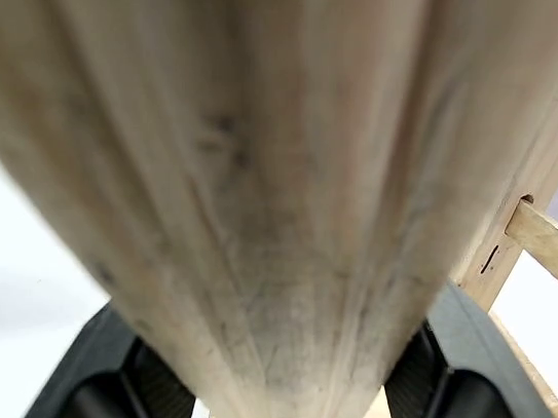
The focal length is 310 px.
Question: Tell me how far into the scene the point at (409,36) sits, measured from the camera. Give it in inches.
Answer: 2.2

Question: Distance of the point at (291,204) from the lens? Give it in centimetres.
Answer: 6.3

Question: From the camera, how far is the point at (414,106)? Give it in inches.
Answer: 2.4

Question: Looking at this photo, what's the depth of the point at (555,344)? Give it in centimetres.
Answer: 28.9

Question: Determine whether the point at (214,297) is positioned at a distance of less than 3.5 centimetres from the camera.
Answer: No.

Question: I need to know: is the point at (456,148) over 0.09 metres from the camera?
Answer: No.

